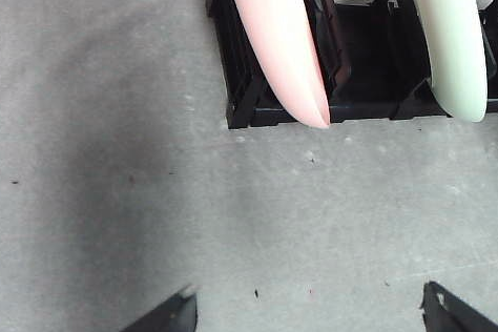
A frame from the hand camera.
The gap from the gripper tips to the rack near <367, 48> is around 376 mm.
